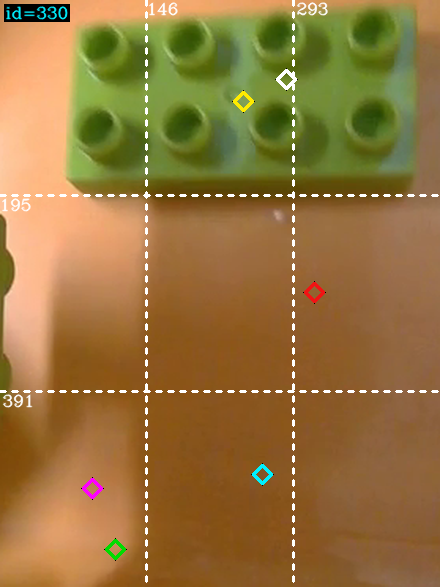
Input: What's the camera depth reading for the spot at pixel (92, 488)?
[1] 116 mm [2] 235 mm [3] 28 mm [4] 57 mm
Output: 1
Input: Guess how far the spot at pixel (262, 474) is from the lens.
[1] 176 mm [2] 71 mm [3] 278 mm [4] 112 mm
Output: 4
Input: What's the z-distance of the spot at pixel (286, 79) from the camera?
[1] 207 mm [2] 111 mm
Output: 2
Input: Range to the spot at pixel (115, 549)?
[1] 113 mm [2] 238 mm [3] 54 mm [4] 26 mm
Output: 1
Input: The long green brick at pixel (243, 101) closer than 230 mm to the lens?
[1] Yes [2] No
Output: 1
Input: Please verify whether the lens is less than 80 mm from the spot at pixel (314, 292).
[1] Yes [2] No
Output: 2
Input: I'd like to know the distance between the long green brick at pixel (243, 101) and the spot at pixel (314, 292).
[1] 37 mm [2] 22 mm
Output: 1
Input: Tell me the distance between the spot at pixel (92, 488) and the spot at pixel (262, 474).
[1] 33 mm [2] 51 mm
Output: 1
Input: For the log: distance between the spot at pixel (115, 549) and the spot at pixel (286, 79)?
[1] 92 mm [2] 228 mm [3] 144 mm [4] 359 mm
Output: 1
